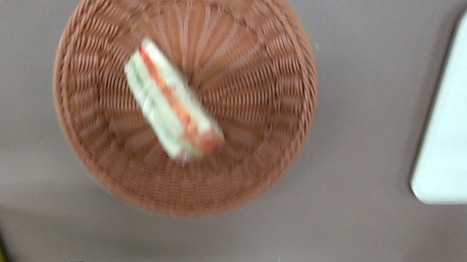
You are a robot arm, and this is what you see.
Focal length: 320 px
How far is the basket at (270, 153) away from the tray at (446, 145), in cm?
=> ~24.5 centimetres.
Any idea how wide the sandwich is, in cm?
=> ~5.5 centimetres.
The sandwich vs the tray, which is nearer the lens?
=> The sandwich.
